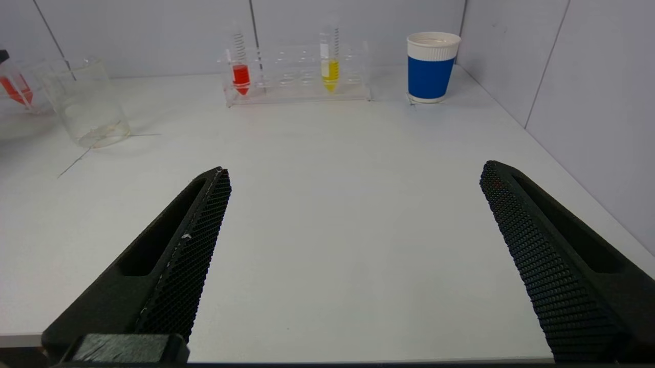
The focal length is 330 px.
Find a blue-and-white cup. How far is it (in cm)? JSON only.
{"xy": [433, 46], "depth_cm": 46.3}
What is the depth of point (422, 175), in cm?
37.2
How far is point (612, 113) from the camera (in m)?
0.307
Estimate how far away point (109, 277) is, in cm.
7.5
